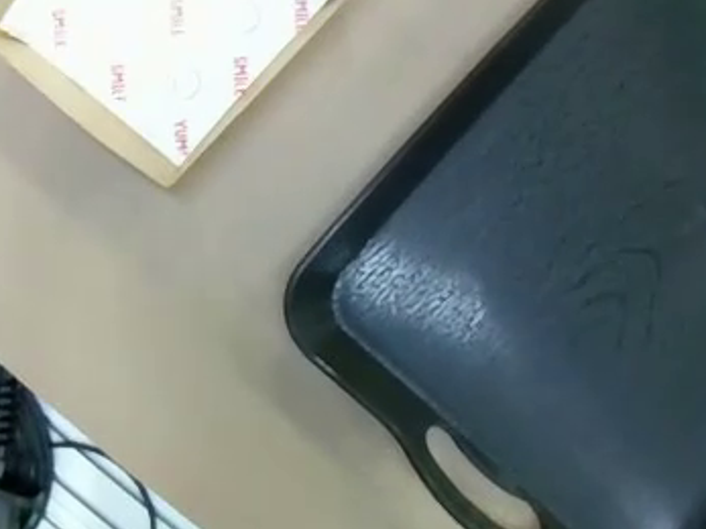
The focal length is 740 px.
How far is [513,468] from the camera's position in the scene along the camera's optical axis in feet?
1.193

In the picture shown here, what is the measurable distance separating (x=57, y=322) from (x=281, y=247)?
0.387 ft

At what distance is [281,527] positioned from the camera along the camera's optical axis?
0.359 meters

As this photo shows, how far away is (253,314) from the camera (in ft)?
1.168

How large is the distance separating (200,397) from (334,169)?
12.9cm

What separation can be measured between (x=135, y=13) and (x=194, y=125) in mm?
67

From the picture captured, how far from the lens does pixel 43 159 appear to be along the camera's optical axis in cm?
34.6

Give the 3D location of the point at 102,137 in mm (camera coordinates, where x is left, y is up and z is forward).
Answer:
(121, 64, 343)

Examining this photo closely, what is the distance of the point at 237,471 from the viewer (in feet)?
1.170

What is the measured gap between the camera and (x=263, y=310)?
0.356 m

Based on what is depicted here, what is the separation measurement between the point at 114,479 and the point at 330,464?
211 millimetres

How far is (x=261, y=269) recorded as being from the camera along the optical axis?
356mm

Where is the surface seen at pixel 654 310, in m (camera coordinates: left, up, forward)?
(-0.159, -0.021, 0.369)

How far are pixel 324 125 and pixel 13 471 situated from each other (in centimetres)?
31.5

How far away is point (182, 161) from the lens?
0.352m

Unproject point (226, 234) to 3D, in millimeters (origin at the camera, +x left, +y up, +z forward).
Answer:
(61, 15, 354)

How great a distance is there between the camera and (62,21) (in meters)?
0.345

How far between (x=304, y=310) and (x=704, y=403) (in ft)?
0.751
